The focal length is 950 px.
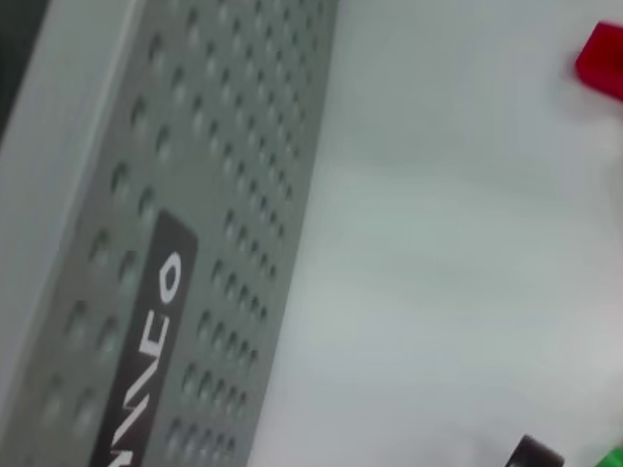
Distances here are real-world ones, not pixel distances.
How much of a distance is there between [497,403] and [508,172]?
2.51 inches

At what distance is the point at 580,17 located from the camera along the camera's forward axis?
0.889 feet

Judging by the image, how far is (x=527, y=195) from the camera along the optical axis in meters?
0.257

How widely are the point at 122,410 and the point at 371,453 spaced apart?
0.357 ft

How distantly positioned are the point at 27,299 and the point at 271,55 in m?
0.109

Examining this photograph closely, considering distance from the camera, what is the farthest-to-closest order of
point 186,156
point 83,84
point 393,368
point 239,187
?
1. point 393,368
2. point 239,187
3. point 186,156
4. point 83,84

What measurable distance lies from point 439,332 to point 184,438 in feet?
0.300

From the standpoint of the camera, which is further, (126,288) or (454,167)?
(454,167)

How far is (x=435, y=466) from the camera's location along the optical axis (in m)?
0.238

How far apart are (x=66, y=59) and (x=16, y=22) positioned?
0.200m

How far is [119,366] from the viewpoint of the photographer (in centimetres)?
14.2

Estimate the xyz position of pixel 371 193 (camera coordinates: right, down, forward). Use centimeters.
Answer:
(1.7, -1.1, 26.3)

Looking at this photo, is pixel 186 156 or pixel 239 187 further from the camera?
pixel 239 187

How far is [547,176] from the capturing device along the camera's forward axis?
10.15 inches

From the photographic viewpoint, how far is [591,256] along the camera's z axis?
9.83 inches

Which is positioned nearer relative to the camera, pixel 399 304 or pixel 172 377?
pixel 172 377

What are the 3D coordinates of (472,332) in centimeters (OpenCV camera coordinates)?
(4.2, 2.6, 24.8)

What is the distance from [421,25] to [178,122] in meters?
0.146

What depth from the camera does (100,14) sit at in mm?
108

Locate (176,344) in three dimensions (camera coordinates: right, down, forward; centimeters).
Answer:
(-2.3, 1.9, 16.4)

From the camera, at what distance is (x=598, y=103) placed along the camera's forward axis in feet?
0.861

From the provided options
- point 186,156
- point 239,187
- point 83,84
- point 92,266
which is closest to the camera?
point 83,84

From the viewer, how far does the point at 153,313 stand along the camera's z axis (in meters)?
0.151
